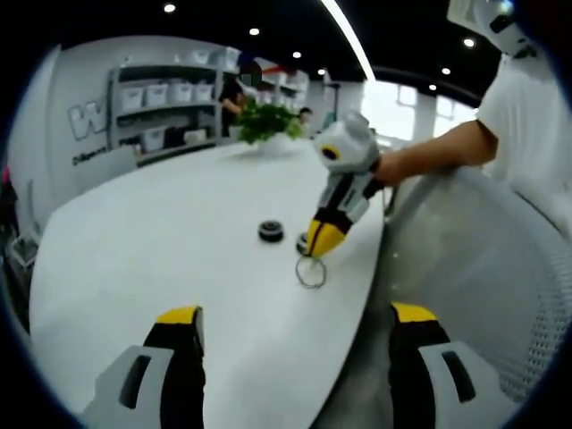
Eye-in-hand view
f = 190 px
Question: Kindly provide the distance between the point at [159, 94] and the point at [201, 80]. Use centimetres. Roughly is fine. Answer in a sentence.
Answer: The actual distance between the point at [159, 94] and the point at [201, 80] is close to 100 cm.

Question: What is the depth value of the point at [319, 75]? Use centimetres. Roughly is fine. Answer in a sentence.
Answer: The distance between the lens and the point at [319, 75] is 425 cm.

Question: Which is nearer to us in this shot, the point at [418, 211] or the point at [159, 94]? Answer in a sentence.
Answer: Comparing the point at [418, 211] and the point at [159, 94], the smaller distance from the camera belongs to the point at [418, 211].

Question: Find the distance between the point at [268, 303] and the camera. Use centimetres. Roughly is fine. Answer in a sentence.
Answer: From where the picture was taken, the point at [268, 303] is about 21 cm away.

